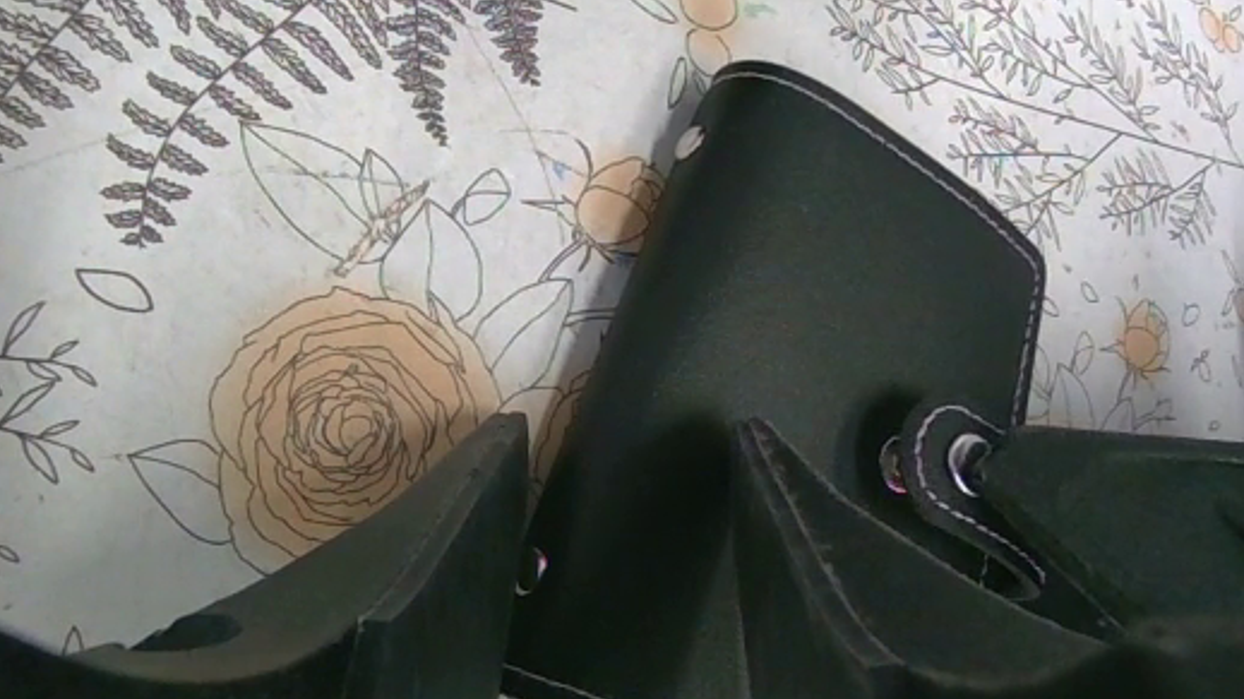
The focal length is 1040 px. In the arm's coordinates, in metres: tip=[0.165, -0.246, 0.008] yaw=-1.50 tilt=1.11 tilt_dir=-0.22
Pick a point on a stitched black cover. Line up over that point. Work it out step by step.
Stitched black cover: pixel (832, 296)
Going straight down, the gripper lands at: (628, 443)
Offset right in the picture ≈ 0.033 m
Offset up in the picture ≈ 0.024 m
Picture right, in the arm's axes = (cos(yaw), sin(yaw)) = (cos(-1.50), sin(-1.50)) = (0.071, -0.997)
Picture up, in the arm's axes = (-sin(yaw), cos(yaw)) = (0.997, 0.071)
Move = offset right × picture right + offset up × picture up = 0.033 × (0.071, -0.997) + 0.024 × (0.997, 0.071) = (0.026, -0.031) m
Target = tip + move = (0.165, -0.246) + (0.026, -0.031) = (0.191, -0.277) m
Length of the move = √(0.026² + (-0.031)²) = 0.040 m
Lined up before the move (within 0.02 m)? 0.040 ≥ 0.02, so no
